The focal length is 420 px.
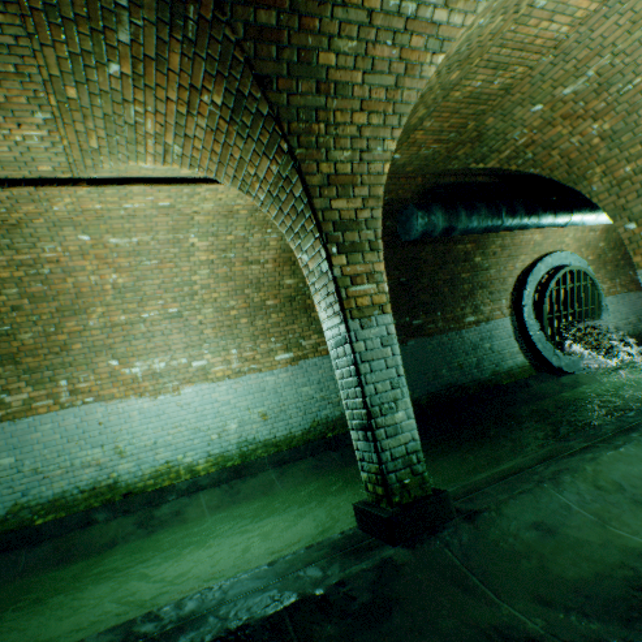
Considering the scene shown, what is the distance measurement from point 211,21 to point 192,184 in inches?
117

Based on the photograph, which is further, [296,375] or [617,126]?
[296,375]

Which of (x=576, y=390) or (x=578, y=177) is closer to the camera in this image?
(x=578, y=177)

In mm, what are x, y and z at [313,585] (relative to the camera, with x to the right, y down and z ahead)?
(-52, 1844, 2790)

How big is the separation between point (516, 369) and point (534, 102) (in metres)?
7.01

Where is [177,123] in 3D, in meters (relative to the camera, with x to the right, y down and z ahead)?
(-1.29, -1.77, 3.93)

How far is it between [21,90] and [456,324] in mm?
8974

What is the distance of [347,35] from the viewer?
3.18 metres

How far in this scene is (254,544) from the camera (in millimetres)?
5225

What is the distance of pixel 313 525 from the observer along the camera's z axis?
5.42m

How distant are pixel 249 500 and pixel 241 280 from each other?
3912 mm

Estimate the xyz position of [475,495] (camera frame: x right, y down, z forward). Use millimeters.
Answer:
(1449, 1635, 3745)

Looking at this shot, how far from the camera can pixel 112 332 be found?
7.20 meters

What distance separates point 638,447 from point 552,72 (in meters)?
4.38

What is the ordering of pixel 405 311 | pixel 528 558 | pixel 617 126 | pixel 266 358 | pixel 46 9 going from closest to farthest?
pixel 528 558 < pixel 46 9 < pixel 617 126 < pixel 266 358 < pixel 405 311

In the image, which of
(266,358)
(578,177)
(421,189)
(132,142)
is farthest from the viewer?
(266,358)

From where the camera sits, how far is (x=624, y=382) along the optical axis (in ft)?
32.7

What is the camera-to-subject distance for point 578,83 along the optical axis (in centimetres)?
516

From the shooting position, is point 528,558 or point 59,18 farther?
point 59,18

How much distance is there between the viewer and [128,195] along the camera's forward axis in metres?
5.58

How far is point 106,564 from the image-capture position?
547 cm

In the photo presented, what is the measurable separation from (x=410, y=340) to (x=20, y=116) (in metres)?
7.75

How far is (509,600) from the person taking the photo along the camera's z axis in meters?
2.53
